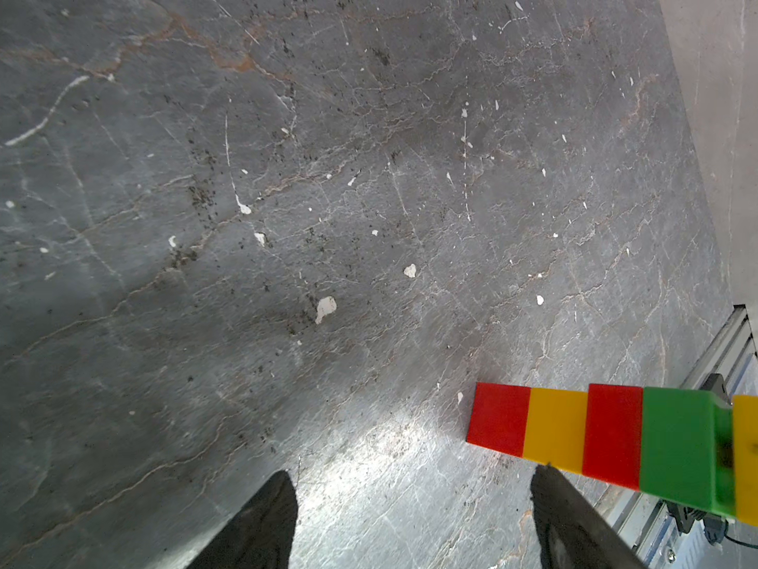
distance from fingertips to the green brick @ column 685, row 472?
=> 8.4 cm
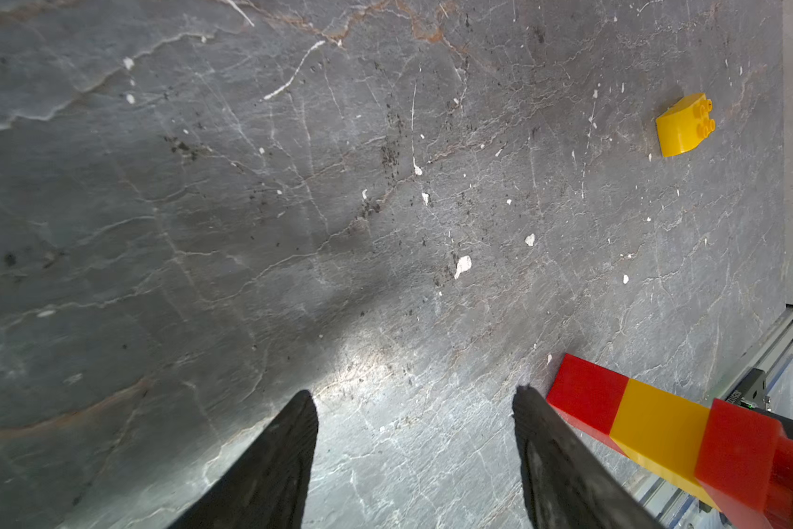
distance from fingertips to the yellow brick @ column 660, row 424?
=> 13.4 cm
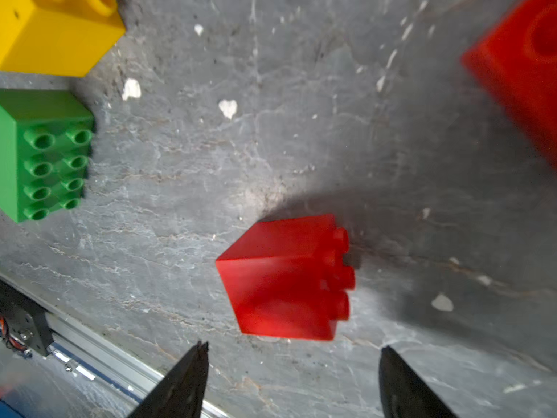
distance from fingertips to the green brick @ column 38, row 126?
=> 14.4 cm
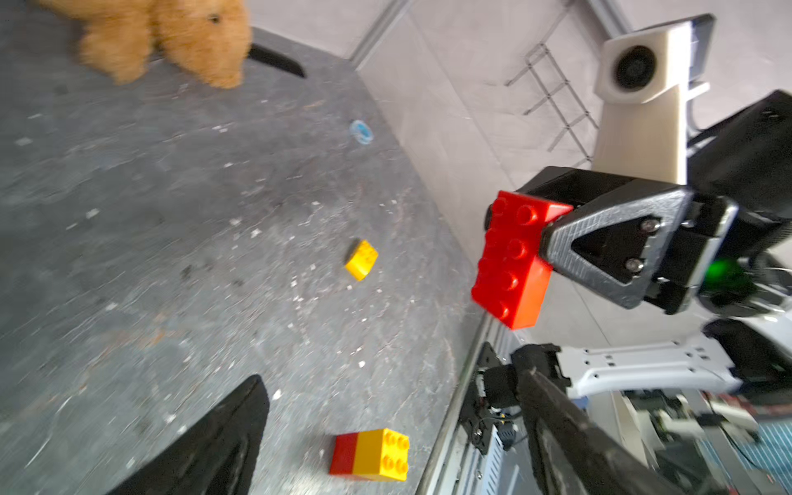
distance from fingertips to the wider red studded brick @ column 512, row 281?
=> 7.3 cm
